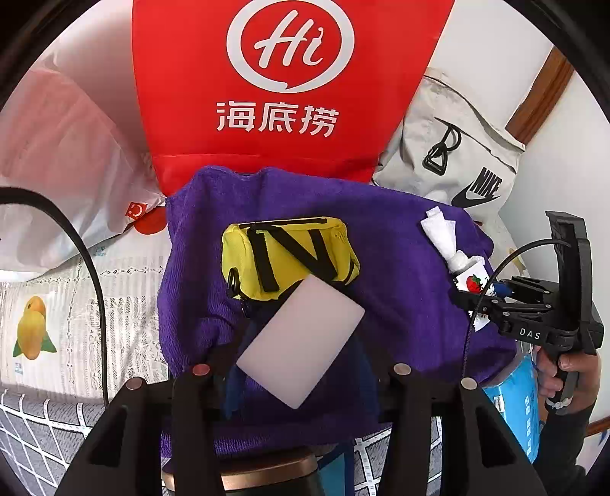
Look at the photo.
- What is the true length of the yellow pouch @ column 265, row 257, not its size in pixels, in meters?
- 0.104 m
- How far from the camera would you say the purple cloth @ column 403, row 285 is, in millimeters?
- 211 mm
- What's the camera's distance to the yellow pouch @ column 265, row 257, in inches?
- 6.7 in
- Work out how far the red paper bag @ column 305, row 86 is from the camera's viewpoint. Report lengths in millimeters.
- 135 mm
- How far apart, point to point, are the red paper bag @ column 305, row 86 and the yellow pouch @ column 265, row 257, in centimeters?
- 13.3 cm
